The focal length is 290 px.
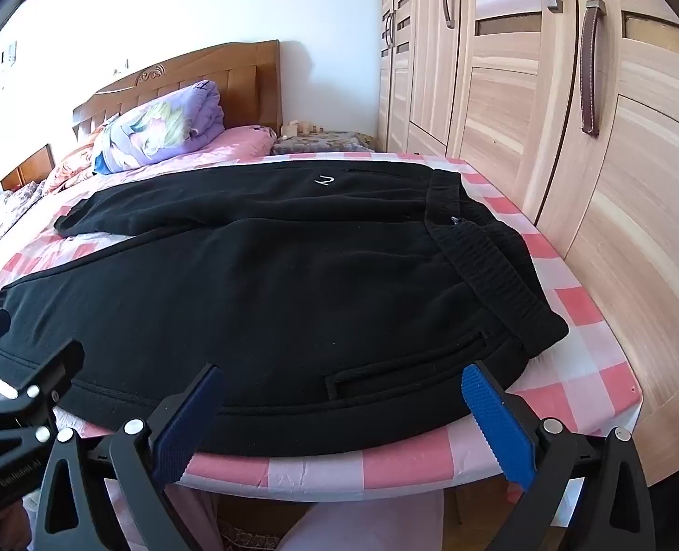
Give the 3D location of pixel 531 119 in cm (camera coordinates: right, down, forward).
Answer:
(30.2, -25.2, 32.6)

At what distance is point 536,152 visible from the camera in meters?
0.33

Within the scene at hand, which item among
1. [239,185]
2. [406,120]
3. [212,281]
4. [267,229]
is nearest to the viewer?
[212,281]

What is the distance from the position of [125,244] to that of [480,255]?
43.4cm

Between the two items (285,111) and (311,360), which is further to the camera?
(285,111)

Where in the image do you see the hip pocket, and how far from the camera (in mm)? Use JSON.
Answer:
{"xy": [388, 373], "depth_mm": 183}

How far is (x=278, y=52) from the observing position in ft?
4.33

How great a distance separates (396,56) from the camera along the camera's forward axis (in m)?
1.02

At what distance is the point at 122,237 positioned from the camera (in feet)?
1.12

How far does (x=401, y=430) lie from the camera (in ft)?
0.51

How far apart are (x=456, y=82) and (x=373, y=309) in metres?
0.67

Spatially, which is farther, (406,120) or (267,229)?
(406,120)

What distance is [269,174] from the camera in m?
0.46

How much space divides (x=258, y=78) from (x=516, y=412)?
73.91 inches

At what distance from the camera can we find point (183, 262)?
0.28 m

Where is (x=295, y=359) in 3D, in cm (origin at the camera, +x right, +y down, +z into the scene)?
(-3.1, 5.9, 19.3)

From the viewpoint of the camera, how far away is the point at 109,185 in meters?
0.94

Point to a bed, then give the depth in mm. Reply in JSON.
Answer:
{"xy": [388, 466], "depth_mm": 144}

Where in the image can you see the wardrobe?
(574, 118)

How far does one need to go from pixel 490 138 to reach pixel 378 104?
4.581 ft
